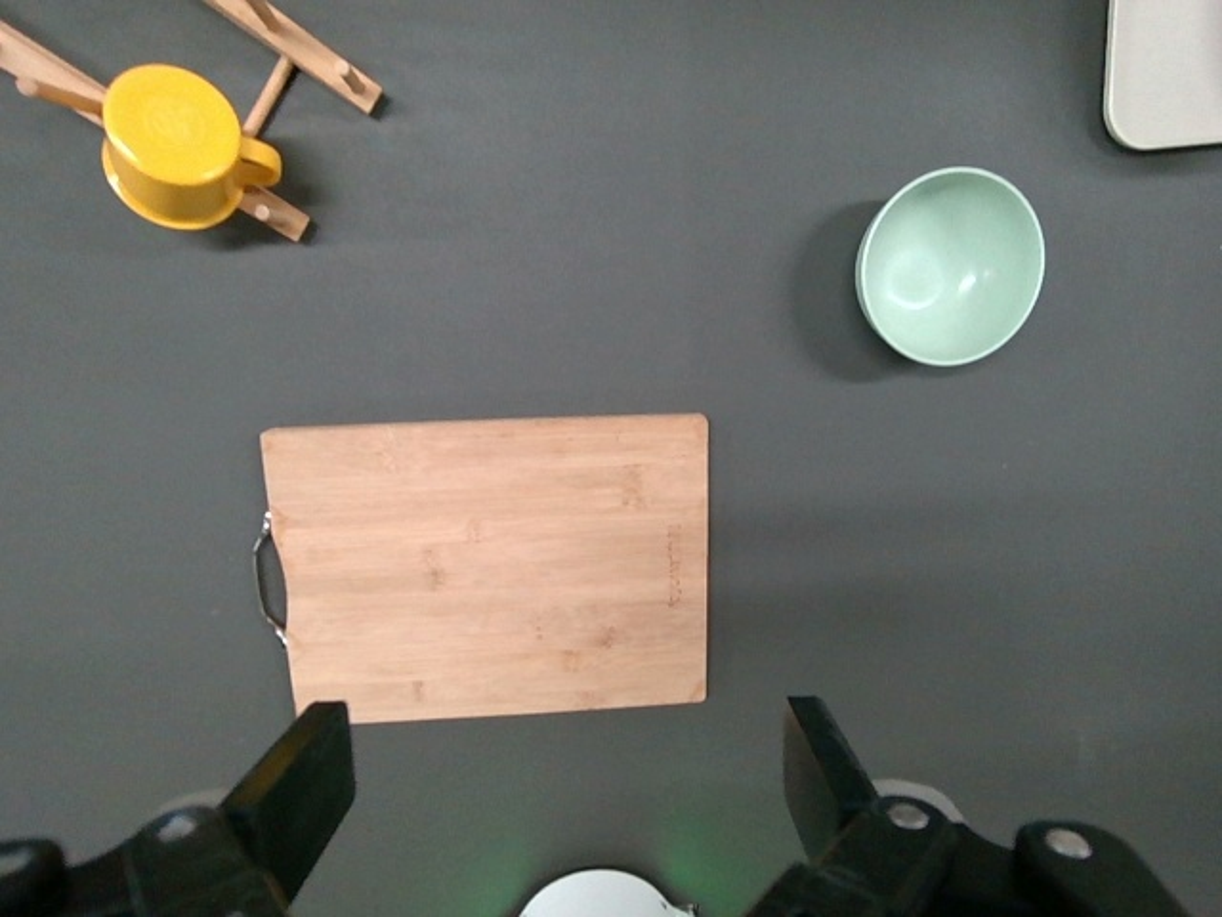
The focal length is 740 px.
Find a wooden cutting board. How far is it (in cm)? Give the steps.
Pixel: (485, 568)
Edge pixels: (284, 577), (704, 559)
Span in the image = sqrt((704 - 284)^2 + (577 - 559)^2) = 420 px
Physical span: about 32.3 cm
Distance from the camera = focal length * physical span / span in the image = 740 * 32.3 / 420 = 56.9 cm
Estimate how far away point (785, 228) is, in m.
0.552
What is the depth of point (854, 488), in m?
0.599
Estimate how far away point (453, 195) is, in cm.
52.7
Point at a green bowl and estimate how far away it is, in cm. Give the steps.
Pixel: (951, 249)
Edge pixels: (888, 202), (1016, 330)
Span in the image = sqrt((1016 - 888)^2 + (330 - 202)^2) = 181 px
Physical span: about 13.1 cm
Distance from the camera = focal length * physical span / span in the image = 740 * 13.1 / 181 = 53.6 cm
